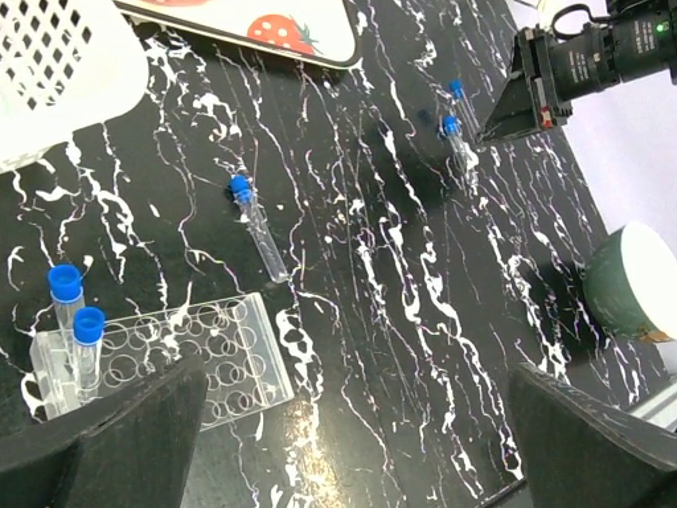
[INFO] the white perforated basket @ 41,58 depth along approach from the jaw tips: 0.22m
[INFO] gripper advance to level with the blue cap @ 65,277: 0.08m
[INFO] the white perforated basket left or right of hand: Left
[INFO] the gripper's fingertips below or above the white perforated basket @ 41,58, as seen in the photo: Below
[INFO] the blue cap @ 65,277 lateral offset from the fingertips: Left 0.13m
